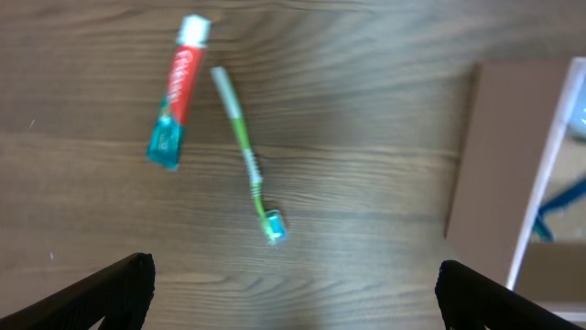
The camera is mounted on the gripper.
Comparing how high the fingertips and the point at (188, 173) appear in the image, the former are lower.
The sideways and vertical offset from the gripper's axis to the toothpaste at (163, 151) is 0.131 metres to the left and 0.046 metres down.
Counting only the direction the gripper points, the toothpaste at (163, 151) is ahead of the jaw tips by 0.203 metres.
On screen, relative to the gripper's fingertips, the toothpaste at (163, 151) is higher.
